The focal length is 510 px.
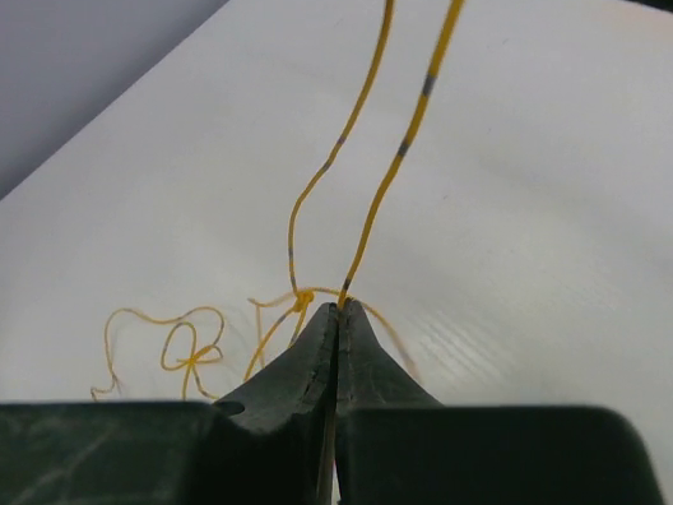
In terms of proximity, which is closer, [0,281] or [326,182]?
[326,182]

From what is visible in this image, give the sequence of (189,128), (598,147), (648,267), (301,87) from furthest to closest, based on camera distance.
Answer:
(189,128), (301,87), (598,147), (648,267)

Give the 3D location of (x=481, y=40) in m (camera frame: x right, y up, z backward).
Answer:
(0.100, 0.146, -0.339)

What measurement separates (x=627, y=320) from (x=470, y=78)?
0.616 feet

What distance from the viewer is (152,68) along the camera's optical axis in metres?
0.54

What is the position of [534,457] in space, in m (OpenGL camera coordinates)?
(0.013, -0.013, -0.031)

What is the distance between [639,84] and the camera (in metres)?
0.26

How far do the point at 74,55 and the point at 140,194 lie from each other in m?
0.21

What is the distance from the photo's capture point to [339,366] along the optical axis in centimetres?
9.6

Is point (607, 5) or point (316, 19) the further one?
point (316, 19)

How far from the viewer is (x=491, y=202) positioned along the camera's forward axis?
0.877 ft

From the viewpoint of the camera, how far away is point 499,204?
0.26m

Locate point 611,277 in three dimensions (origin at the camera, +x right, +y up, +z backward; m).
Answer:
(0.123, -0.011, -0.219)

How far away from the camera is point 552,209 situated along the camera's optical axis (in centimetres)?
24.9

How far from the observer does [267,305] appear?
0.30m

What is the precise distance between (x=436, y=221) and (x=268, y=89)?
21.7 centimetres

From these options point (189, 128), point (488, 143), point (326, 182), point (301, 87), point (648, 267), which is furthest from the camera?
point (189, 128)

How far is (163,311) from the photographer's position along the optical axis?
0.34 m

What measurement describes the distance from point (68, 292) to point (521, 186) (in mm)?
338

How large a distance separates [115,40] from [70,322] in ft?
1.03

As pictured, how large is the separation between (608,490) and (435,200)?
10.28 inches

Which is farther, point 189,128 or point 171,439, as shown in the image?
point 189,128

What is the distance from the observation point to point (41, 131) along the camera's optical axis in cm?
53.9
